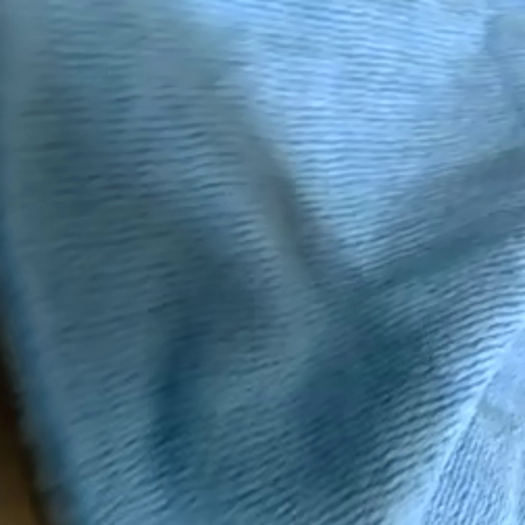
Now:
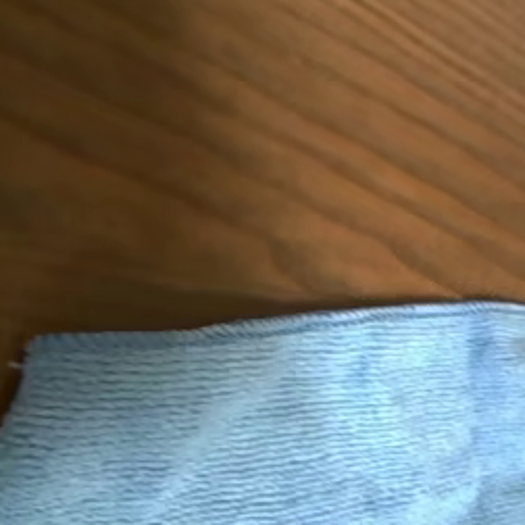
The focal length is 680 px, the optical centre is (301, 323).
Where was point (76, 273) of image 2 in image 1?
out of view
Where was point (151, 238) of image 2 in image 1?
out of view
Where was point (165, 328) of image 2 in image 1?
out of view
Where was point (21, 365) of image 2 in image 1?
out of view
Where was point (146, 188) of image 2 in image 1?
out of view
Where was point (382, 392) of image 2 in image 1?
out of view
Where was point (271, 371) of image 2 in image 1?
out of view
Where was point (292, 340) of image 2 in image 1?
out of view
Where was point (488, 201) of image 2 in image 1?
out of view
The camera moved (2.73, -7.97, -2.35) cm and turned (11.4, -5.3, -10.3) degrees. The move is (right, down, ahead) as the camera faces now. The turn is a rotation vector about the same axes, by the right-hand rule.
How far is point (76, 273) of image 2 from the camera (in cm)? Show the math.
Same point in image 1: out of view, so can't triangulate
Depth ≈ 14.8 cm
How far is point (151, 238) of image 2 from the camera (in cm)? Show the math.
Same point in image 1: out of view, so can't triangulate
Depth ≈ 15.9 cm
